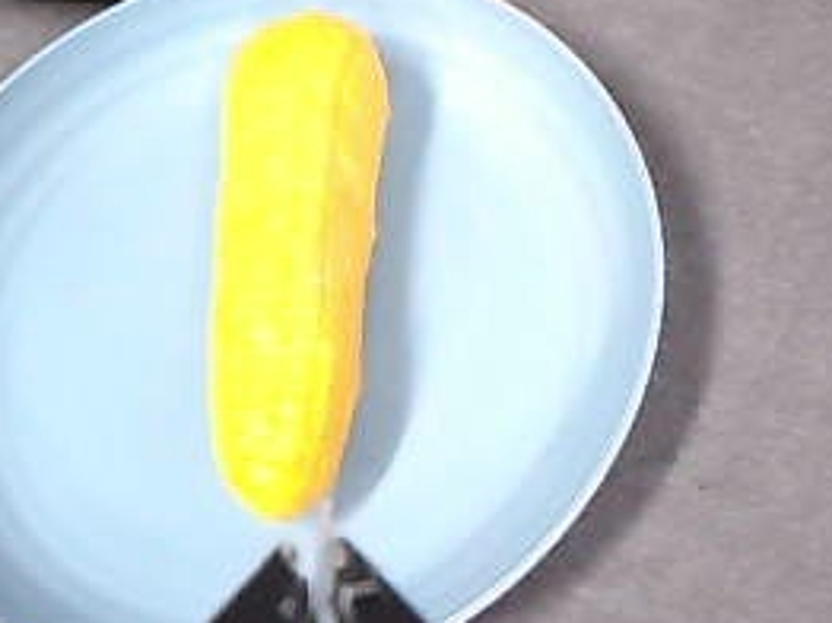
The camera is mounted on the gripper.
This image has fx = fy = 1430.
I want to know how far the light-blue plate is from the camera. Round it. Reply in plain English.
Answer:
38 cm.
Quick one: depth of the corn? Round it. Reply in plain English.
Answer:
Depth: 35 cm.
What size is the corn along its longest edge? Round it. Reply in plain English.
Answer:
13 cm end to end.
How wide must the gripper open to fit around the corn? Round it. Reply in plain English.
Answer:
Probably around 4 cm.
